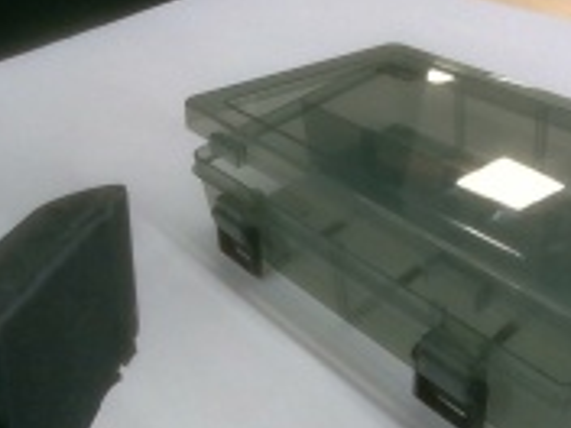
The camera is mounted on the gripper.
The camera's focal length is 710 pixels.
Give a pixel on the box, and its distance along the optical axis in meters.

(478, 225), 0.30 m

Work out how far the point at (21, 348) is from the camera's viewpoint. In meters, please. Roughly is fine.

Roughly 0.07 m

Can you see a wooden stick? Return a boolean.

False

